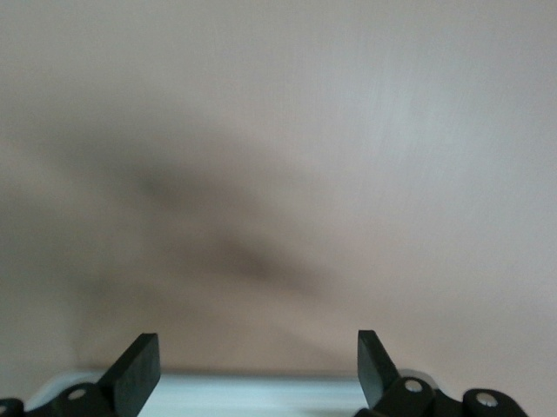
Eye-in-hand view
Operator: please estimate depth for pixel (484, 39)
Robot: 8.0 inches.
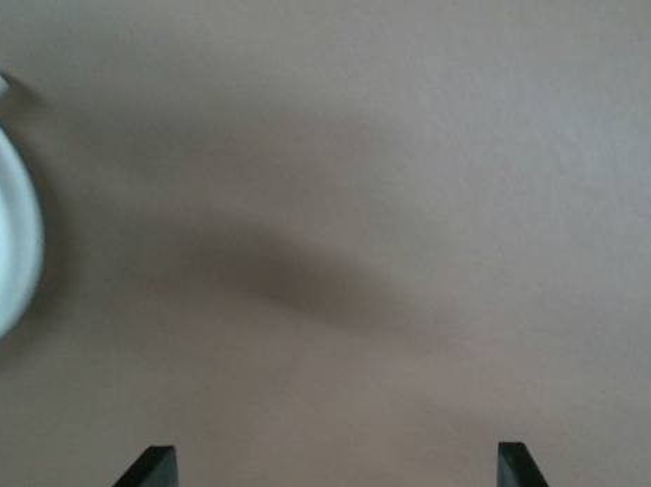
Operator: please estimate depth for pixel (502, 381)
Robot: 11.1 inches.
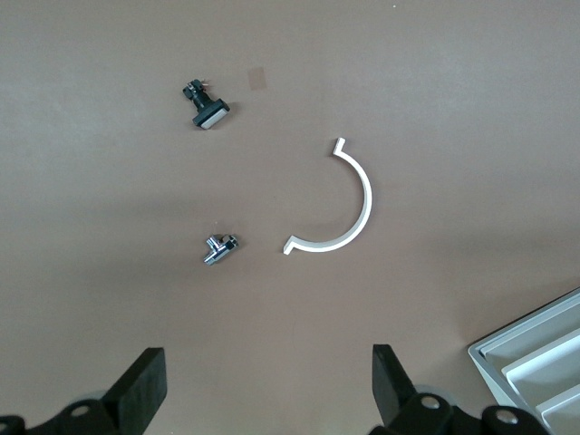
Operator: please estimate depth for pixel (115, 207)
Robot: 21.5 inches.
